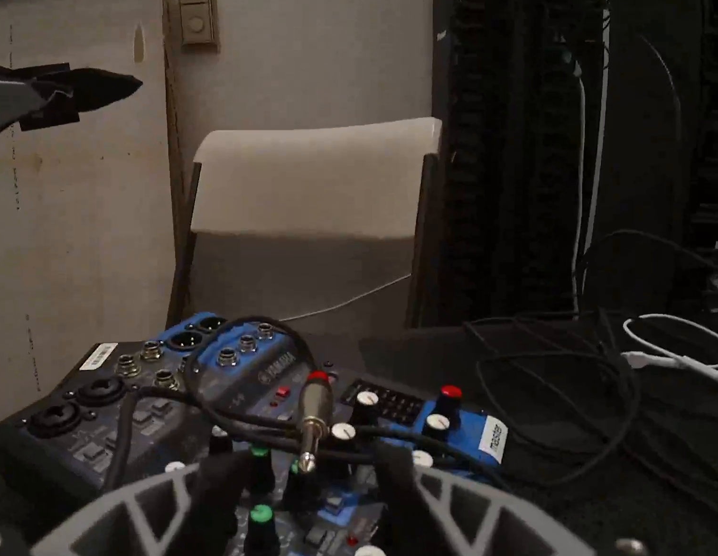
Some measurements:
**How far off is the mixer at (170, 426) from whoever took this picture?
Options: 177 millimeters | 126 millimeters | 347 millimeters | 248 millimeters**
177 millimeters

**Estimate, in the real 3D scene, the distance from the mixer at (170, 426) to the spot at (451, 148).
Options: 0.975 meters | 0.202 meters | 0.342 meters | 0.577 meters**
0.975 meters

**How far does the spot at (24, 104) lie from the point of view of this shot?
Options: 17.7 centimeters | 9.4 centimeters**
17.7 centimeters

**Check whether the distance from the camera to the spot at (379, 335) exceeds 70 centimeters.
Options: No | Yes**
No

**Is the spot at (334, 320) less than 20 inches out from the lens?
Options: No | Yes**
No

